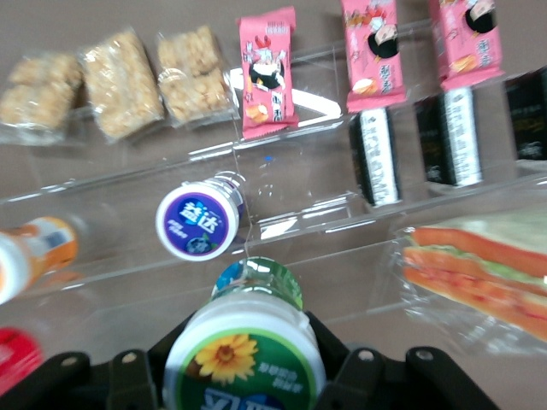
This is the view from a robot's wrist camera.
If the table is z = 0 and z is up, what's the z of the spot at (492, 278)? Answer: ~213 mm
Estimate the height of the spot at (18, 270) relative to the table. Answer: ~165 mm
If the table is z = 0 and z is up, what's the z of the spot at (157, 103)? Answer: ~47 mm
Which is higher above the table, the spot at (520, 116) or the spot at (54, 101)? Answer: the spot at (520, 116)
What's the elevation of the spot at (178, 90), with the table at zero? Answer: ~47 mm
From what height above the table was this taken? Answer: ~392 mm
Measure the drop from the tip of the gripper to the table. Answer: ~245 mm
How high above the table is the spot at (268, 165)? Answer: ~0 mm
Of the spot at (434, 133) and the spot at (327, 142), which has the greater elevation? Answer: the spot at (434, 133)
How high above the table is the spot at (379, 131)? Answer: ~143 mm
